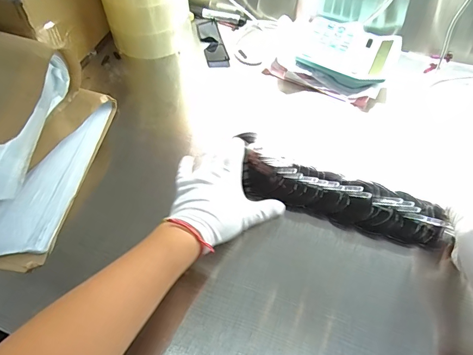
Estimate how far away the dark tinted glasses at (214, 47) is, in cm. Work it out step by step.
Endpoints: (205, 20), (220, 67)
True span ≈ 8.7 cm
Span in pixels = √((220 − 205)² + (67 − 20)²) = 49 px
Focal length ≈ 360 px
Depth = focal length × true span / span in pixels = 360 × 8.7 / 49 = 63.9 cm
